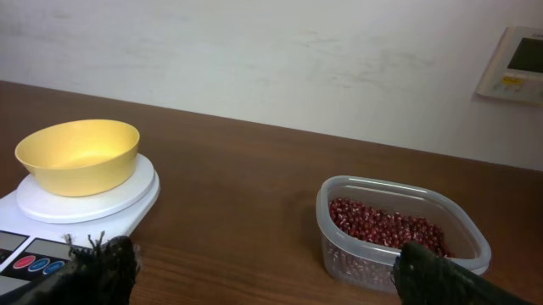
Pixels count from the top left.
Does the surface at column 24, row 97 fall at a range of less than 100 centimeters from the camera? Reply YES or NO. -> YES.
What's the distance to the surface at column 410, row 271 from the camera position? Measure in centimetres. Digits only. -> 8.8
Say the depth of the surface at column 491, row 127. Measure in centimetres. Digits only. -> 56.8
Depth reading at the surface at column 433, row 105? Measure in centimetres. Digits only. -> 56.6
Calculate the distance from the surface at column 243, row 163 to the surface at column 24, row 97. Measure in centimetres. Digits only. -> 54.0
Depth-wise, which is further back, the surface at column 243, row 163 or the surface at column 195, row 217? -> surface at column 243, row 163
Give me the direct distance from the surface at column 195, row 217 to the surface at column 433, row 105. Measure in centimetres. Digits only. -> 51.6
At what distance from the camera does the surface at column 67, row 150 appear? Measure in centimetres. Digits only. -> 34.7
